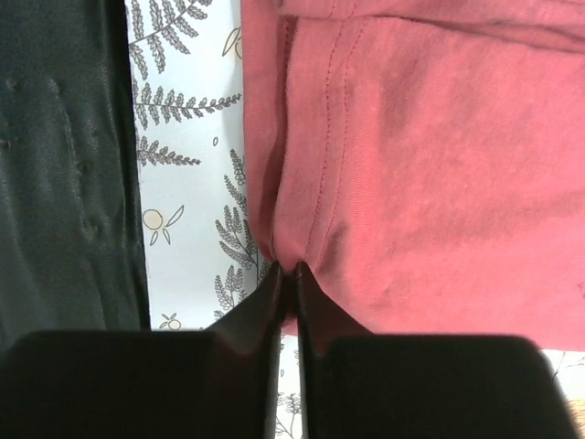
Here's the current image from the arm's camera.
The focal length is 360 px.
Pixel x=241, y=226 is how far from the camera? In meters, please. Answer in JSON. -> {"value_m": 0.145}
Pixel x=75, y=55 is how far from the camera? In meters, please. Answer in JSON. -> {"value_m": 0.117}
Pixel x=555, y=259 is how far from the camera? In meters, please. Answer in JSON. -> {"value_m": 0.152}
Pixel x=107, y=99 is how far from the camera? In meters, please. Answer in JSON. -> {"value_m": 0.123}
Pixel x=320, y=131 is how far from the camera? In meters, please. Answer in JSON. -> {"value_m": 0.121}
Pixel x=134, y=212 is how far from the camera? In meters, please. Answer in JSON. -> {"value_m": 0.140}
